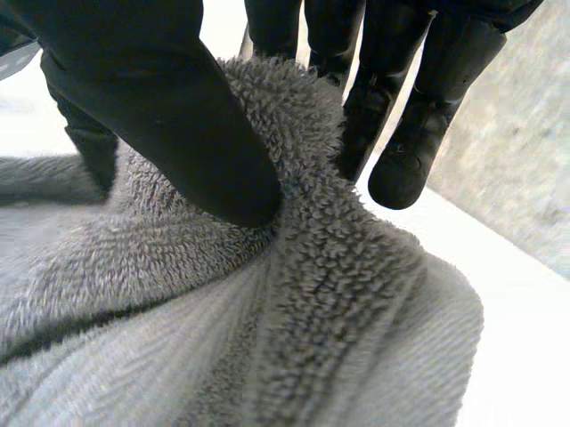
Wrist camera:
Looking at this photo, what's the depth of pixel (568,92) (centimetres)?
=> 48.3 centimetres.
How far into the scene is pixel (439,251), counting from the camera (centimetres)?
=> I'd say 46.2 centimetres.
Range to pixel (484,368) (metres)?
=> Around 0.305 metres.
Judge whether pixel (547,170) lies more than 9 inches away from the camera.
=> yes
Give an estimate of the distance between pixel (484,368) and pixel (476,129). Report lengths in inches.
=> About 16.1 inches.
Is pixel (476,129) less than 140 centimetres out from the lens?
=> yes
